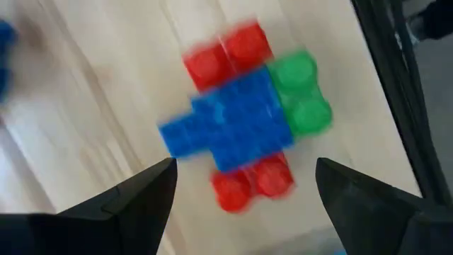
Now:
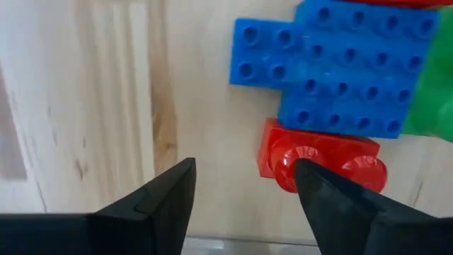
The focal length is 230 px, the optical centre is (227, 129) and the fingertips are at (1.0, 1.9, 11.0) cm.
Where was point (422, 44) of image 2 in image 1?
[265, 88]
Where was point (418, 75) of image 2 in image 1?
[276, 103]
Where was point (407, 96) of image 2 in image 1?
[278, 117]
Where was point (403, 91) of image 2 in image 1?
[275, 115]
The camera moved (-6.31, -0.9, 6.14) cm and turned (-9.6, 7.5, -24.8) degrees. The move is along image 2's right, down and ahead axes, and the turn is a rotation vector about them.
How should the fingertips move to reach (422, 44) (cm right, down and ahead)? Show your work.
Same point in image 1: (265, 88)
Lens distortion: small
With the camera's turn undone = (265, 88) rotated by (9.6, -7.5, 24.8) degrees = (259, 63)
Disparity in x = 259 - 422 = -163 px
Pixels from centre = 259 - 227 = 32 px
Depth = (focal length * move right - pixels from centre * move ahead) / disparity = (230 * (-6.31) - 32 * 6.14) / (-163) = (-1451.3 - 196.48) / (-163) = -1647.78 / (-163) = 10.1 cm
Right of the camera = (x - centre x) * depth / focal length = (422 - 227) * 10.1 / 230 = 8.6 cm
Down from the camera = (y - centre y) * depth / focal length = (44 - 129) * 10.1 / 230 = -3.7 cm
Offset = (right, down, depth) - fingertips = (8.6, -3.7, 10.1) - (1.0, 1.9, 11.0) = (7.6, -5.6, -0.9) cm
If I closed now, would that point be between the fingertips? no
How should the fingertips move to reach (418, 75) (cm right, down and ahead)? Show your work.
Same point in image 1: (276, 103)
Lens distortion: small
With the camera's turn undone = (276, 103) rotated by (9.6, -7.5, 24.8) degrees = (262, 82)
Disparity in x = 262 - 418 = -156 px
Pixels from centre = 262 - 227 = 35 px
Depth = (focal length * move right - pixels from centre * move ahead) / disparity = (230 * (-6.31) - 35 * 6.14) / (-156) = (-1451.3 - 214.9) / (-156) = -1666.2 / (-156) = 10.7 cm
Right of the camera = (x - centre x) * depth / focal length = (418 - 227) * 10.7 / 230 = 8.9 cm
Down from the camera = (y - centre y) * depth / focal length = (75 - 129) * 10.7 / 230 = -2.5 cm
Offset = (right, down, depth) - fingertips = (8.9, -2.5, 10.7) - (1.0, 1.9, 11.0) = (7.9, -4.4, -0.3) cm
If I closed now, would that point be between the fingertips? no
